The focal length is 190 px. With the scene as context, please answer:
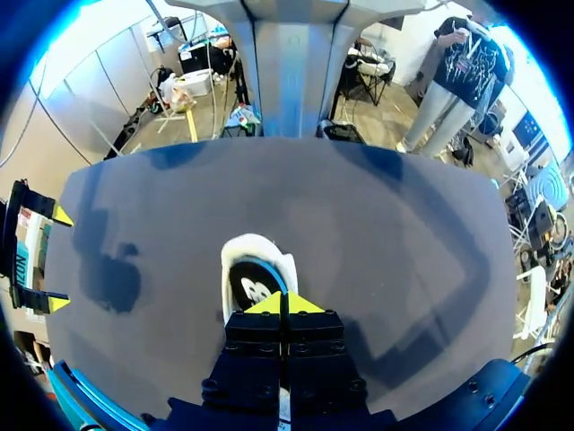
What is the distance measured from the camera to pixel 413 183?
1.068 feet

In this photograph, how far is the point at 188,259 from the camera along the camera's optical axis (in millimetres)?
266

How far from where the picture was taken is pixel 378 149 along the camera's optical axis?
1.164ft

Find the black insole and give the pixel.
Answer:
[246, 285]

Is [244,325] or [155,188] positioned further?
[155,188]

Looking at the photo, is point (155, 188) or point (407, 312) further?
point (155, 188)

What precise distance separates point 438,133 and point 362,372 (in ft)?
5.39

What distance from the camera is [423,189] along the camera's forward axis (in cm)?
32.1

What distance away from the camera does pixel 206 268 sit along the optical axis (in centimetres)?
26.2

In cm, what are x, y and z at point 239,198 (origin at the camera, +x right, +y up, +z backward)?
(-7.5, 3.5, -30.6)

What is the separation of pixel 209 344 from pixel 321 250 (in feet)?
0.73

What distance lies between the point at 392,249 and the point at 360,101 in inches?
78.48

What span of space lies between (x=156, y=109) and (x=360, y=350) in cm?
254.7

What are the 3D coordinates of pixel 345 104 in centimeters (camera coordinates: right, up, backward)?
(60.2, 115.1, -157.3)

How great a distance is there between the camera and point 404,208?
30.4cm

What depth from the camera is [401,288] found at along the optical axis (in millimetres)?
250

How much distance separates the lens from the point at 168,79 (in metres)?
1.39

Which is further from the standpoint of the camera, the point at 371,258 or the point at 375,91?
the point at 375,91
